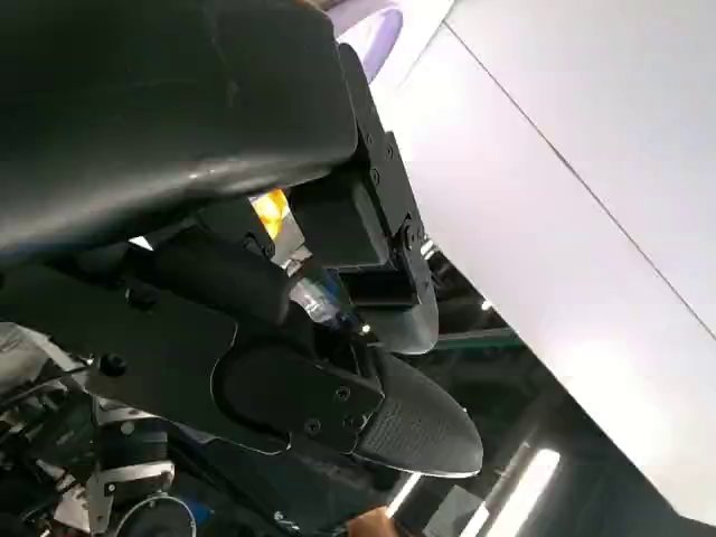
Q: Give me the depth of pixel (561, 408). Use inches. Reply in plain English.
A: Seen from the camera, pixel (561, 408) lies at a depth of 105.4in.
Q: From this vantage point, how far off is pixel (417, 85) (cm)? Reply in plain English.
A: Seen from the camera, pixel (417, 85) lies at a depth of 60.1cm.
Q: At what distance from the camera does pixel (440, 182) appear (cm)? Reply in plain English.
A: The camera sees pixel (440, 182) at a depth of 69.3cm.
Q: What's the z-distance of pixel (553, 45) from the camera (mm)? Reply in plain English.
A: The camera is separated from pixel (553, 45) by 458mm.
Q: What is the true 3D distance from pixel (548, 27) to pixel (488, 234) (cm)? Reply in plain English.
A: Pixel (488, 234) lies at a distance from pixel (548, 27) of about 31.3cm.
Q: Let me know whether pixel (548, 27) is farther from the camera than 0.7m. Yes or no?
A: no
